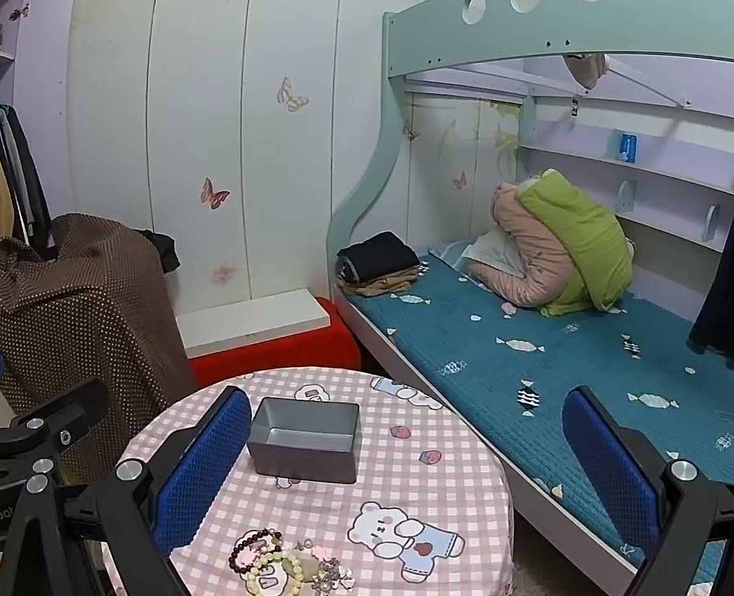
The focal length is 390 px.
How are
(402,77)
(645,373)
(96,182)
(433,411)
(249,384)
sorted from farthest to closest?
(402,77), (96,182), (645,373), (249,384), (433,411)

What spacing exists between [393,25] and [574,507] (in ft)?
5.943

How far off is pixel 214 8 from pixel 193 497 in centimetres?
167.6

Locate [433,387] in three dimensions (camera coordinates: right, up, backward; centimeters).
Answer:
(19.4, -26.5, -110.9)

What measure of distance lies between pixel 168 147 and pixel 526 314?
1561mm

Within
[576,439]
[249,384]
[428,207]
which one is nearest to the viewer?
[576,439]

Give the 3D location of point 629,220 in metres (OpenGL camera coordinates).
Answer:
(1.211, 0.355, -1.474)

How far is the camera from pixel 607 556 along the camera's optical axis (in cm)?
54.7

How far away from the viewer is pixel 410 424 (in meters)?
0.571

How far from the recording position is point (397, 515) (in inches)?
16.66

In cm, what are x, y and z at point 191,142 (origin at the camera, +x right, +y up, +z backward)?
(-70.9, 60.0, -133.0)

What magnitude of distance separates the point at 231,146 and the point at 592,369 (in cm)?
156.2

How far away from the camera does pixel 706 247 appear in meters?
1.133

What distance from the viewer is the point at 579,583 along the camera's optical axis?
0.764 m

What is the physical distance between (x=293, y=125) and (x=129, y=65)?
2.486 feet

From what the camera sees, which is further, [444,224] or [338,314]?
[444,224]

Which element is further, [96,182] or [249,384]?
[96,182]

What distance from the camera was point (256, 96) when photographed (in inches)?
53.55

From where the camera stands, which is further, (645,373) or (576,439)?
(645,373)

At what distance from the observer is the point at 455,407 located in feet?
3.348

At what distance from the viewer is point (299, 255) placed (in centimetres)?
171.3

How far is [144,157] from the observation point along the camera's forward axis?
4.161 feet

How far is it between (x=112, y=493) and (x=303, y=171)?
1.629m
